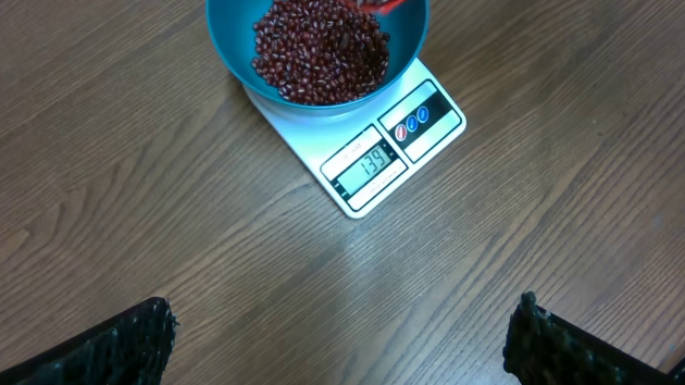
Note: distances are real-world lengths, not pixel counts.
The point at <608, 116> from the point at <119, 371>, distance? 45.9 centimetres
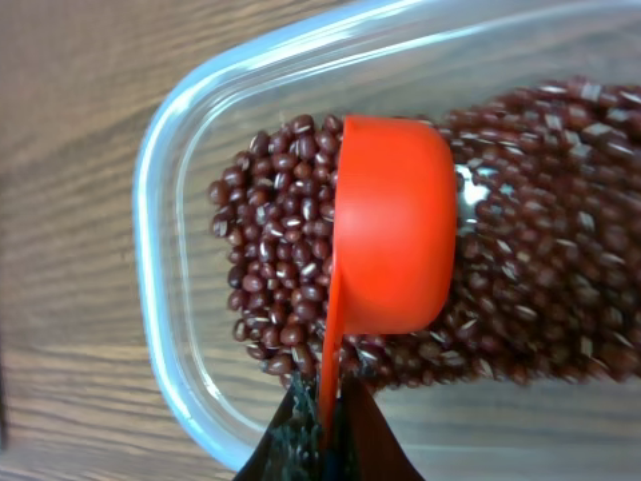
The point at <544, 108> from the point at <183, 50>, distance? 16.5 centimetres
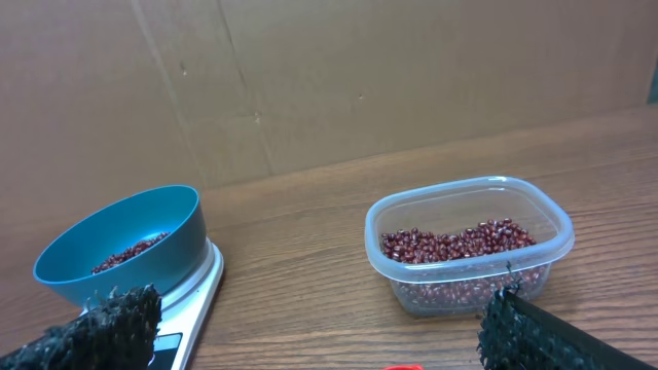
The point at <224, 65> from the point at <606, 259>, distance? 57.2 centimetres
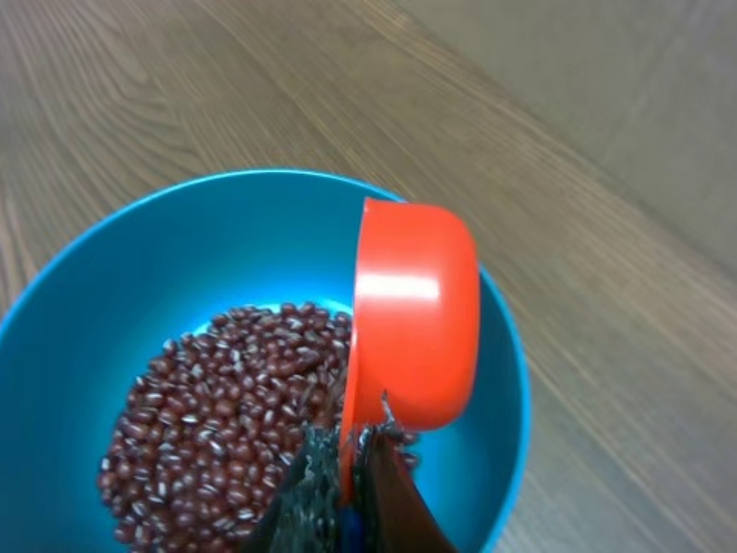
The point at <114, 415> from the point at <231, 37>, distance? 37.2 centimetres
